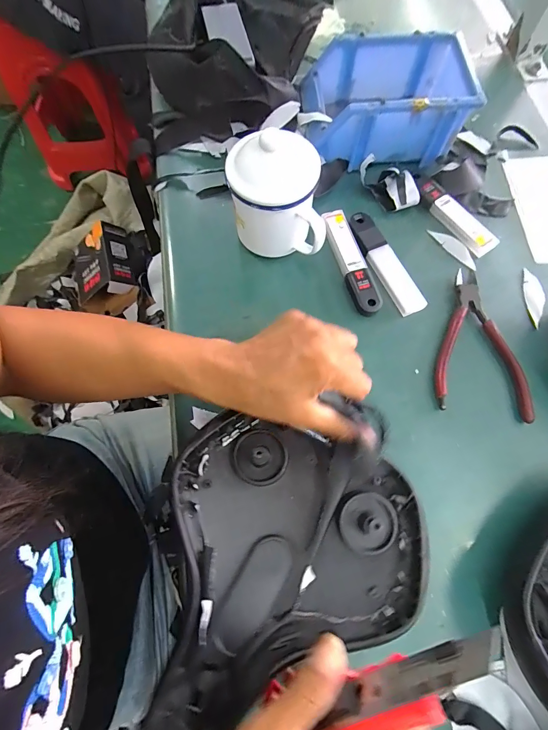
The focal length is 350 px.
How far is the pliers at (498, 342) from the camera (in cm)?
34.7
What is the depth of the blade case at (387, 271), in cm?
37.3
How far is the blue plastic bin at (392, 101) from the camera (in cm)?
40.5
